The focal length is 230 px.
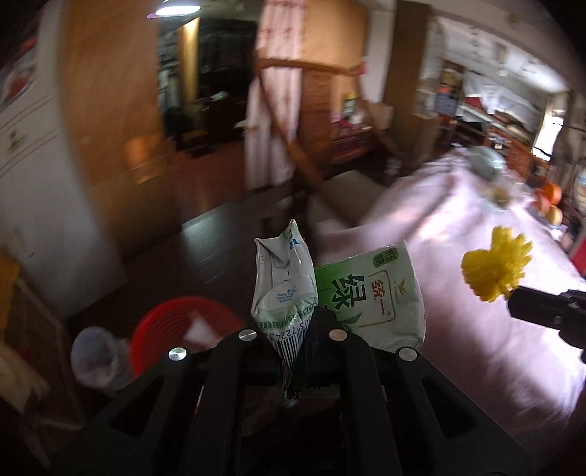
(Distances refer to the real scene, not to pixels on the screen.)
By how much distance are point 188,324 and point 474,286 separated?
1.471 ft

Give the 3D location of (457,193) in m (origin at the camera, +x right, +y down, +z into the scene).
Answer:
(0.290, -0.073, 0.318)

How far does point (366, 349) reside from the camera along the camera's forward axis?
0.214ft

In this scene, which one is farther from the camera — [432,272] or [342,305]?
[432,272]

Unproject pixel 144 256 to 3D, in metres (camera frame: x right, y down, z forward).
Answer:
(-0.908, 0.135, 1.154)

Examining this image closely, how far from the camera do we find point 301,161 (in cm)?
54.5

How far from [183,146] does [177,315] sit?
3069mm

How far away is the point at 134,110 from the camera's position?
85.8 centimetres

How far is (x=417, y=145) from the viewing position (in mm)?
2059

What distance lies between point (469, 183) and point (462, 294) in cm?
39.5

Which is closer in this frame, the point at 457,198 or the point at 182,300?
the point at 457,198

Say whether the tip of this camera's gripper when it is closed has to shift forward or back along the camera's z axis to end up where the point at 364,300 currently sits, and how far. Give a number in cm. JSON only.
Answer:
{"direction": "back", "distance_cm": 2.9}

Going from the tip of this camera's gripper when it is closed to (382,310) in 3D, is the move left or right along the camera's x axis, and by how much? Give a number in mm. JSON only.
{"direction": "right", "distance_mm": 41}

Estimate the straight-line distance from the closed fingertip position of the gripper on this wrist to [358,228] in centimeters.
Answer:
14.6

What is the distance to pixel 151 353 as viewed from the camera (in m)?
0.310

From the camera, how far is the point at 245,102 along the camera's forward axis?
2.924 m

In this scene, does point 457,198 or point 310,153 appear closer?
point 457,198

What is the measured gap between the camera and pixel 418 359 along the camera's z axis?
5.8 cm

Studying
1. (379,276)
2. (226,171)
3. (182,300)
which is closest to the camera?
(379,276)

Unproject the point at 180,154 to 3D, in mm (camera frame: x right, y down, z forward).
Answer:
(-1505, -1067, 2608)

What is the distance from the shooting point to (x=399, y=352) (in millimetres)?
62

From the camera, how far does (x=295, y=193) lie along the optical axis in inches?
24.31

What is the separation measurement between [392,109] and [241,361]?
8.575 feet

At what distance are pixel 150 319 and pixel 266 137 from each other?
65.12 inches

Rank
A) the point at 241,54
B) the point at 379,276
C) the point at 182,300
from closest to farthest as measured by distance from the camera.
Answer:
the point at 379,276, the point at 182,300, the point at 241,54

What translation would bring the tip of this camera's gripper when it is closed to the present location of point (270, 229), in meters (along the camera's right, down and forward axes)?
(-0.080, -0.053, 0.636)

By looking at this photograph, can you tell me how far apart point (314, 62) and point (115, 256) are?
4.119 feet
